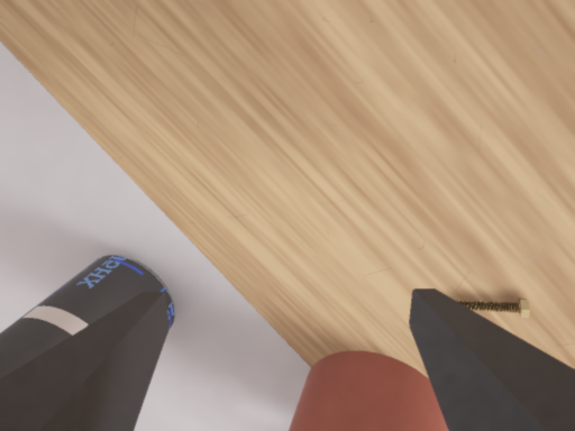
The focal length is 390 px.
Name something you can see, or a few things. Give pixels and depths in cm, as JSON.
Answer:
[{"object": "bolt", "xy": [501, 306], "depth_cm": 17.4}]

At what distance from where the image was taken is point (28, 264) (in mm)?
288

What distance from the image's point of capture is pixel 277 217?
19.7cm

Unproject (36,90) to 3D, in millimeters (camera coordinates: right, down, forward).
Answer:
(-134, -67, 209)

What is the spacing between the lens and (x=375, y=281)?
19.6 centimetres

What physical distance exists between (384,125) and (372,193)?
1.23 inches

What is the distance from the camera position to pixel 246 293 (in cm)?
22.9

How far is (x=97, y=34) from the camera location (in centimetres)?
18.2

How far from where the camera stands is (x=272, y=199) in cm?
19.3

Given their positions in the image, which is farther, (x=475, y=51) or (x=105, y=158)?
(x=105, y=158)

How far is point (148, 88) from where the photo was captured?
0.186 metres

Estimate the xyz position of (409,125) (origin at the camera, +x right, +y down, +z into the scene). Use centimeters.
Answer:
(4.9, -3.6, 15.6)

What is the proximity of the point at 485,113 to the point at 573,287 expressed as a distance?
3.37 inches

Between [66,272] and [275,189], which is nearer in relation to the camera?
[275,189]

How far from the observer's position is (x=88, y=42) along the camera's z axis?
7.30 inches

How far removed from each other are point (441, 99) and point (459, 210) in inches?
1.88

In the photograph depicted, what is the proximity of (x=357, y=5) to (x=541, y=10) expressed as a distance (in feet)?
0.197

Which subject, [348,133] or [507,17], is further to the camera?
[348,133]
